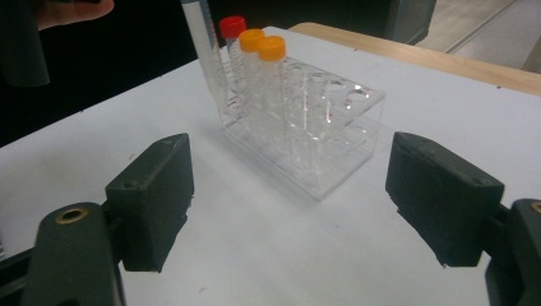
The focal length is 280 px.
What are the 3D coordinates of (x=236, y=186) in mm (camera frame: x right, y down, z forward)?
(-32, 32, 265)

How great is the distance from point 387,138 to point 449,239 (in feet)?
0.763

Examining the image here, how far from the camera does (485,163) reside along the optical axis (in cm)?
25.4

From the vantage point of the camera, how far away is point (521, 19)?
6.775 feet

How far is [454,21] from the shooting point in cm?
216.0

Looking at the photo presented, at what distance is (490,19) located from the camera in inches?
83.85

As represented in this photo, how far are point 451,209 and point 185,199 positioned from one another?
0.259ft

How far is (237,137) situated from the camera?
318mm

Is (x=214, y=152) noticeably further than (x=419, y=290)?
Yes

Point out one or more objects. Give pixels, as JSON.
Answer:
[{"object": "clear rack", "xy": [319, 128]}]

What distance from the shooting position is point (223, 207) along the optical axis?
0.816 feet

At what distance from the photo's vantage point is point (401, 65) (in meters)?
0.396

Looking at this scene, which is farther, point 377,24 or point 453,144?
point 377,24

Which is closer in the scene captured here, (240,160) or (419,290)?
(419,290)

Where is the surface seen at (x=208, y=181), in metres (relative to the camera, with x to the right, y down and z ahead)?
(-0.061, 0.029, 0.273)

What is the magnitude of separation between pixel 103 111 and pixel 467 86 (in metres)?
0.482

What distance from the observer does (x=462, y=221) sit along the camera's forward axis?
0.234 feet

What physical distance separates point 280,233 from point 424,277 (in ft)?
0.347
